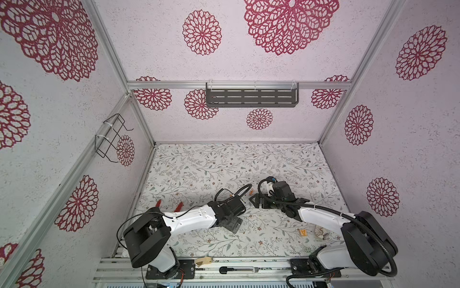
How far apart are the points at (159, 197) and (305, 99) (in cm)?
99.2
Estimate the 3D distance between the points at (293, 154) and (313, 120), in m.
0.248
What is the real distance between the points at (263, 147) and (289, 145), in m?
0.183
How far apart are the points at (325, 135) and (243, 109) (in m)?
0.597
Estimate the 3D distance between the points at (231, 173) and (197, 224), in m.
0.554
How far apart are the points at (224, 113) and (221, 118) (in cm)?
4.1
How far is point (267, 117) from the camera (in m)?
1.145
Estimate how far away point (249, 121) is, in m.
1.164
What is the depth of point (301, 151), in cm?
119.6
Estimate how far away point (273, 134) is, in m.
1.250
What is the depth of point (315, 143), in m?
1.241
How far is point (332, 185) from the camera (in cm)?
102.3
